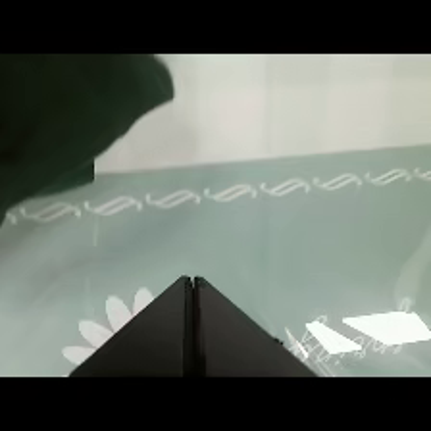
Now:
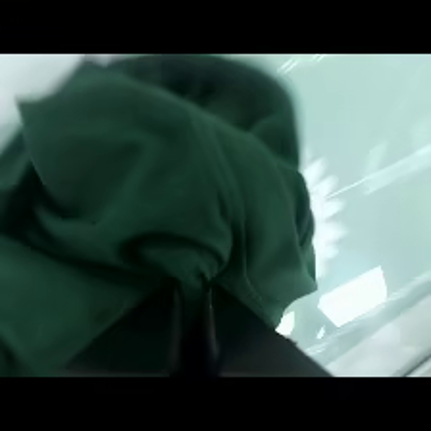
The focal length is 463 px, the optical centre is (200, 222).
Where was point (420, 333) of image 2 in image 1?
out of view
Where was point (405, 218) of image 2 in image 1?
out of view
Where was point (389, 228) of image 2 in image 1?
out of view
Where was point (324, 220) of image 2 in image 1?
out of view
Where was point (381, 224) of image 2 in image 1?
out of view
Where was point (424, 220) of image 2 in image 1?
out of view
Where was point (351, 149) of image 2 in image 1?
out of view
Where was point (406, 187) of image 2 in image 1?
out of view
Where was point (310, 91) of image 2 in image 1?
out of view
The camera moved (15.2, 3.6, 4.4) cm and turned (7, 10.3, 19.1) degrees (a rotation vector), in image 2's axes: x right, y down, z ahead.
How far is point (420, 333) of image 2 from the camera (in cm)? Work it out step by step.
Match in image 1: out of view, so can't triangulate
Depth by eye ≈ 42.1 cm
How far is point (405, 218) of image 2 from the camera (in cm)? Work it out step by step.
Match in image 1: out of view, so can't triangulate
Depth by eye ≈ 40.8 cm
